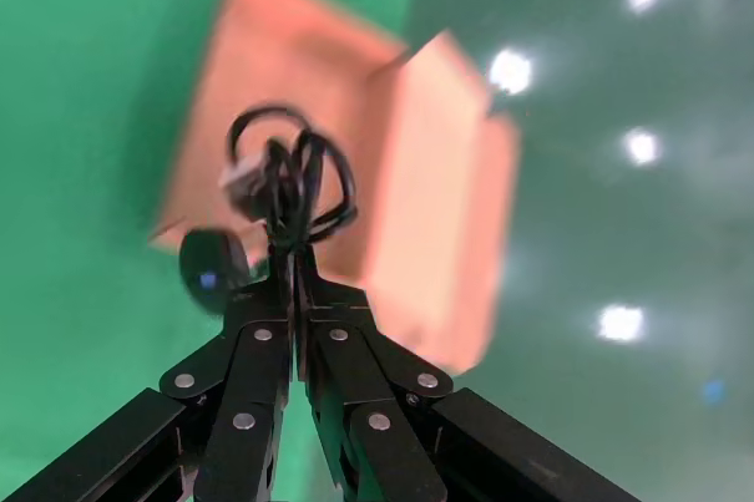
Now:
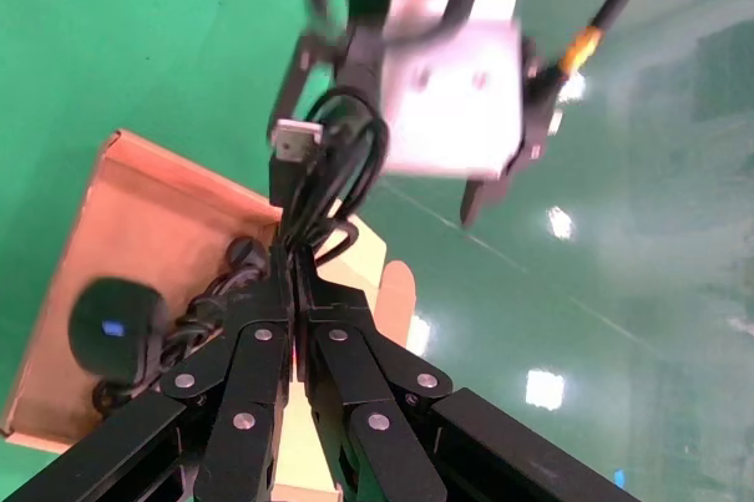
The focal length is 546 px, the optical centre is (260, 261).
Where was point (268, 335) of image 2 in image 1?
on the gripper
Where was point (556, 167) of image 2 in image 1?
[676, 15]
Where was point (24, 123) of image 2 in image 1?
out of view
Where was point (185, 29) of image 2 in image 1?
out of view
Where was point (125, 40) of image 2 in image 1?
out of view
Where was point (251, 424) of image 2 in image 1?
on the gripper
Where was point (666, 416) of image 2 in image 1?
out of view
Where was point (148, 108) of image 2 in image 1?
out of view
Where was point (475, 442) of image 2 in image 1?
on the gripper
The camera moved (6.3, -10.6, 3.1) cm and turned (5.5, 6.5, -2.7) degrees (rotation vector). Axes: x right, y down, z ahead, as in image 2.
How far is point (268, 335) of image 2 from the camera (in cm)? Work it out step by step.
In image 1: it moves with the camera, so can't triangulate
Depth by eye: about 11.9 cm
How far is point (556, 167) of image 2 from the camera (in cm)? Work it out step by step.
In image 1: (676, 15)
Lens distortion: small
Without the rotation = (676, 15) rotated by (-5.5, -6.5, 2.7) degrees = (582, 107)
Parallax in y = 107 - 167 = -60 px
Pixels from centre = 107 - 261 = -154 px
Depth = (focal length * move down - pixels from centre * move ahead) / parallax = (546 * (-10.6) - (-154) * 3.1) / (-60) = (-5787.6 - (-477.4)) / (-60) = -5310.2 / (-60) = 88.5 cm
